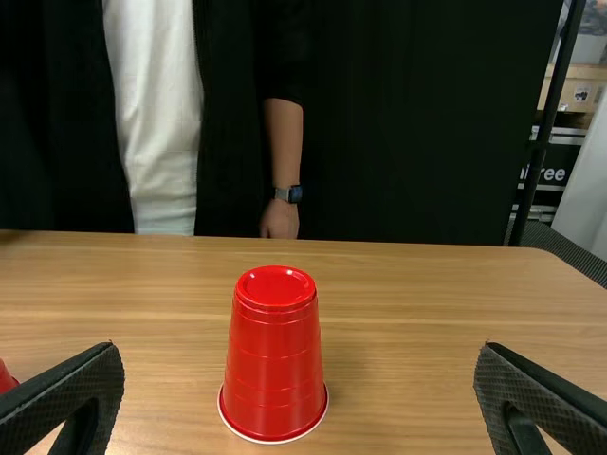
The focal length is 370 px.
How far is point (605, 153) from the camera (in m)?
1.70
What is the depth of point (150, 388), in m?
0.33
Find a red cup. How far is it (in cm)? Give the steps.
Position in the image: (272, 400)
Edges: (228, 354), (321, 354)
Span in the image = 321 - 228 = 93 px
True span ≈ 7.1 cm
Distance from the camera = focal length * true span / span in the image = 370 * 7.1 / 93 = 28.2 cm
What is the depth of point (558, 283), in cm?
53.2
